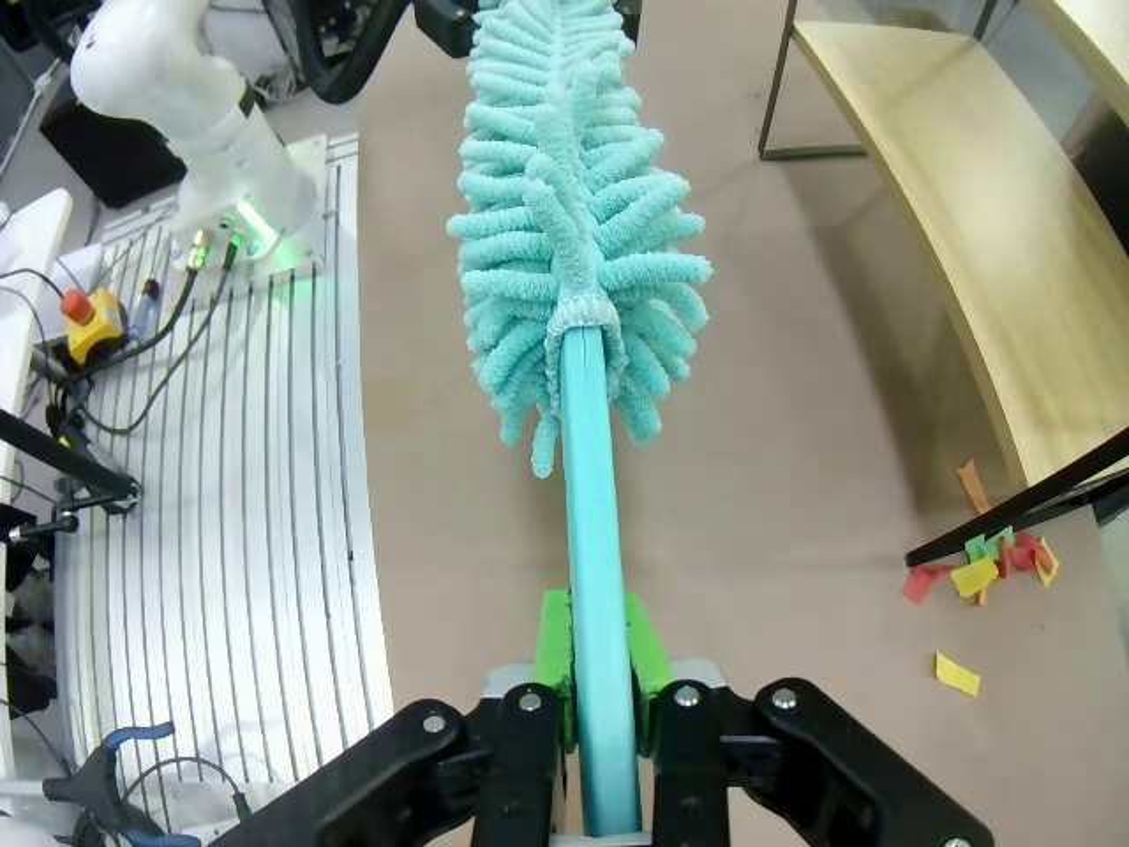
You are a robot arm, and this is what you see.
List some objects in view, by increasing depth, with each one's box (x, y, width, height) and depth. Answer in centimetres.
wooden shelf: [796, 23, 333, 462], 31.7 cm
yellow paper scrap: [935, 653, 46, 44], 38.5 cm
blue-handled clamp: [42, 722, 159, 125], 40.1 cm
yellow paper scrap: [951, 558, 47, 40], 40.4 cm
red paper scrap: [1009, 545, 27, 27], 40.6 cm
red paper scrap: [903, 565, 50, 40], 41.3 cm
orange paper scrap: [956, 461, 34, 52], 43.5 cm
black box: [39, 81, 146, 127], 168.0 cm

